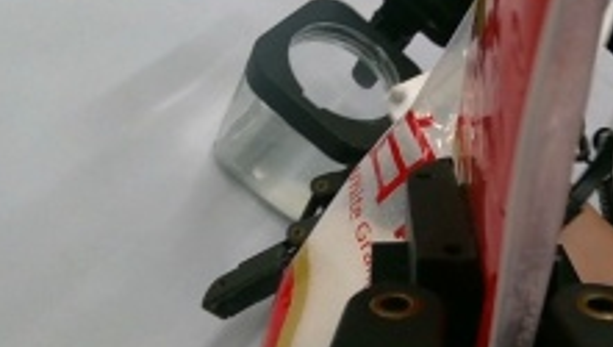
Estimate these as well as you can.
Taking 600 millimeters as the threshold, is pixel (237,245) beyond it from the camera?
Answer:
no
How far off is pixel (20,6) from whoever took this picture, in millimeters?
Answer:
Maybe 335 millimeters.
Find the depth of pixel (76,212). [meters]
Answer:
It's about 0.290 meters away.
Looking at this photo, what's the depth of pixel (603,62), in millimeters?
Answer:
I'd say 507 millimeters.
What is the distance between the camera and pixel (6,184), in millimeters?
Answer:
Its depth is about 286 millimeters.
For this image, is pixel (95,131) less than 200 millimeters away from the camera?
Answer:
no
